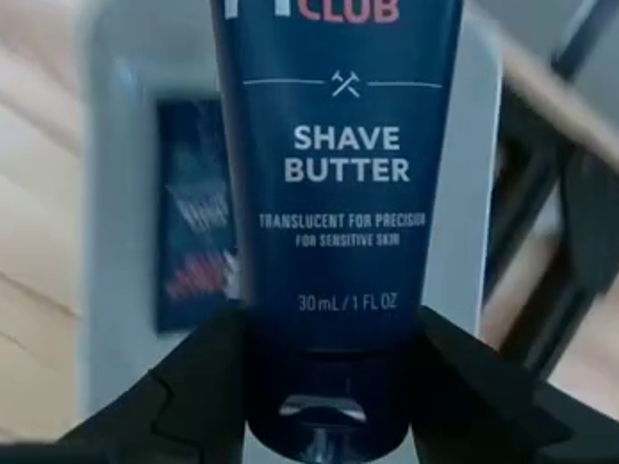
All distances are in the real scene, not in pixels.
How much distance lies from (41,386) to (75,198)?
0.082m

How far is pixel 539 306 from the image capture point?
0.313 metres

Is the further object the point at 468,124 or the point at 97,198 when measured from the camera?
the point at 97,198

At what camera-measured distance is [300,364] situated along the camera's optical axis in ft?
0.288

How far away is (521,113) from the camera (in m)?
0.290

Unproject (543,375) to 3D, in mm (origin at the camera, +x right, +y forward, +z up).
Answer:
(123, 315, -76)

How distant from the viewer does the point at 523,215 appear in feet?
0.970

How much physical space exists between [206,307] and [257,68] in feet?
0.652

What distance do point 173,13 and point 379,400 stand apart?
21.1 centimetres

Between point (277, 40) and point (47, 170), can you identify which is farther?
point (47, 170)

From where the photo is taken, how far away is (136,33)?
0.800 feet

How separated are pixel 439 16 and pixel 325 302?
42 mm

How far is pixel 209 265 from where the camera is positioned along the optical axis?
26.1cm

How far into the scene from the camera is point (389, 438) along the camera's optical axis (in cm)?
9.3

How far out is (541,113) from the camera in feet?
0.961

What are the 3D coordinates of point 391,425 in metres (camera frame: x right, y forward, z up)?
(0.013, 0.093, -0.031)

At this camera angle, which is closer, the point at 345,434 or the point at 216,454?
the point at 216,454

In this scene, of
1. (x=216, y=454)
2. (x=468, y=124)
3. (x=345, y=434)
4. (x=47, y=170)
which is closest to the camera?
(x=216, y=454)

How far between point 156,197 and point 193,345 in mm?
177

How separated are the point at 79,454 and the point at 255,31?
57 millimetres

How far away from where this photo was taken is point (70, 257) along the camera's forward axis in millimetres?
244

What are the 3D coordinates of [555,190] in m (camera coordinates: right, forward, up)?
(0.123, 0.300, 0.021)

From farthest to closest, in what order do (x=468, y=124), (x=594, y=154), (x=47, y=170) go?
(x=594, y=154) > (x=47, y=170) > (x=468, y=124)
